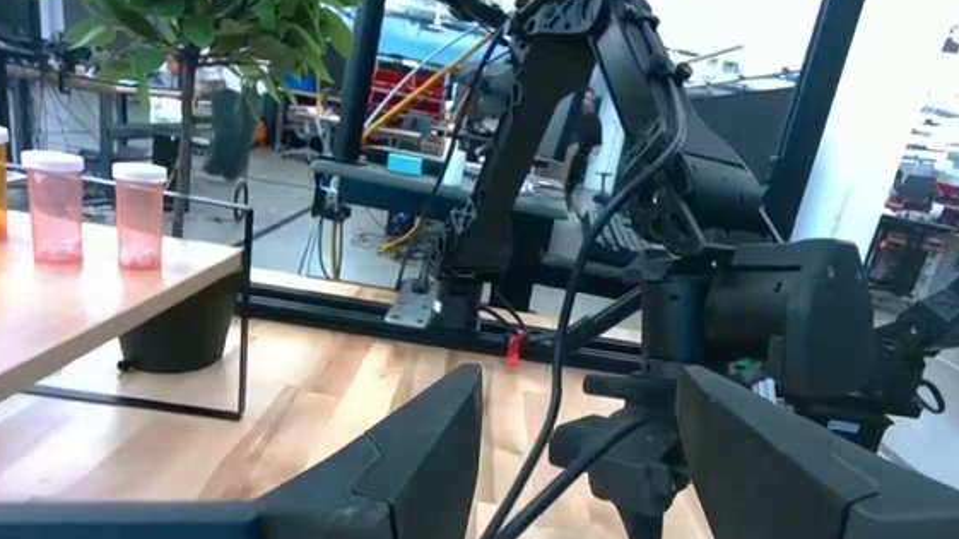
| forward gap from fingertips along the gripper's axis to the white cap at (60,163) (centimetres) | 22 |
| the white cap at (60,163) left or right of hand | left |
